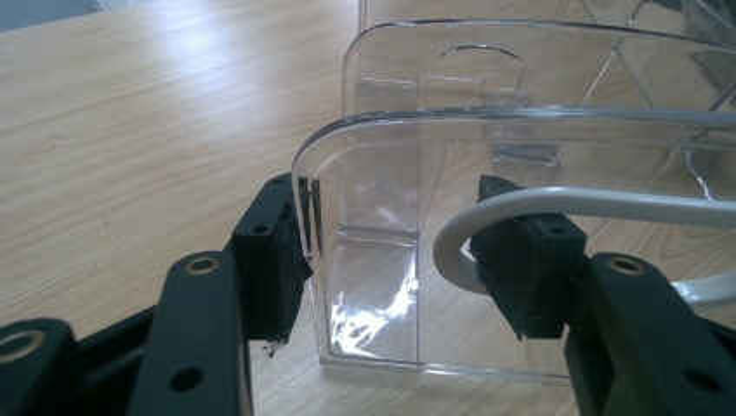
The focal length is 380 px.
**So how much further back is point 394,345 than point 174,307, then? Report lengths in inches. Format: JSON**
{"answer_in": 4.8}

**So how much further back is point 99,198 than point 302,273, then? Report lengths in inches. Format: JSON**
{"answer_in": 5.5}

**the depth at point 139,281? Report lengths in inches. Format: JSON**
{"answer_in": 7.9}

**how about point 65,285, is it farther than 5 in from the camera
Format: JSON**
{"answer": true}

